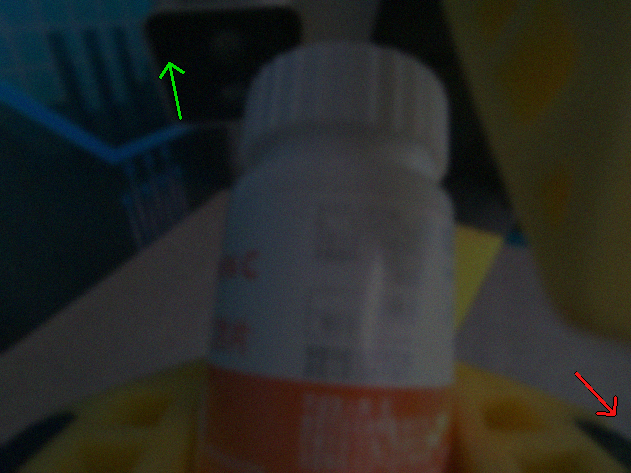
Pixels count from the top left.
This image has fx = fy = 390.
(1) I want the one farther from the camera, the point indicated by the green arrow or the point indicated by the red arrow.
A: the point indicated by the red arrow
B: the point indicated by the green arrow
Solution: A: the point indicated by the red arrow
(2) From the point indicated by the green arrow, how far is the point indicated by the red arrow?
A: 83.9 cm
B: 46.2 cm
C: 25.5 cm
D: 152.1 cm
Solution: B: 46.2 cm
